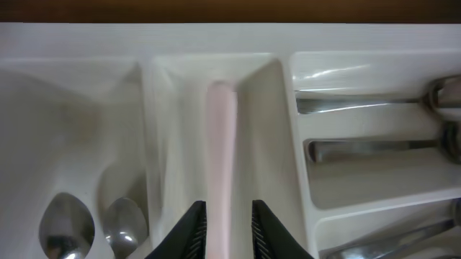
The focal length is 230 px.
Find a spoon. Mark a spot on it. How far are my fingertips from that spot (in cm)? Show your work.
Where the fingertips would meet: at (229, 212), depth ≈ 9.5 cm
Spoon: at (124, 226), depth ≈ 15.1 cm
Forward = object depth − fingertip depth = 15.1 − 9.5 = 5.6 cm
Right of the fingertips ≈ -6.9 cm
Down from the fingertips ≈ 2.9 cm
Total distance = √(forward² + right² + down²) = √(5.6² + (-6.9)² + 2.9²) = 9.3 cm
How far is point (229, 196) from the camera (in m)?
0.17
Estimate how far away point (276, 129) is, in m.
0.15
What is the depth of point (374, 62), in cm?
17.0
